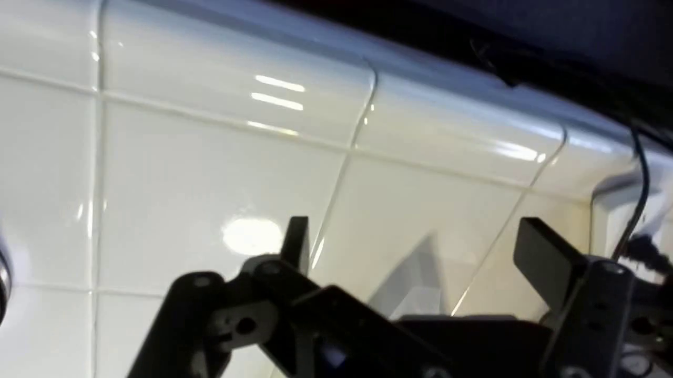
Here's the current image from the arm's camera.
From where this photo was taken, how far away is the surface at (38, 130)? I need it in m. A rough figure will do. 0.22 m
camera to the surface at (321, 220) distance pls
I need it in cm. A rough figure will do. 29 cm
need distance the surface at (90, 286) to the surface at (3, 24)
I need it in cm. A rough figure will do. 18 cm
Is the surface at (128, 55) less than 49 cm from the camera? Yep
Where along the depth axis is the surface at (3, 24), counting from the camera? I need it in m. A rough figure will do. 0.20 m
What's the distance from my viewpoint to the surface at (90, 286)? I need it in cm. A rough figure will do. 28 cm
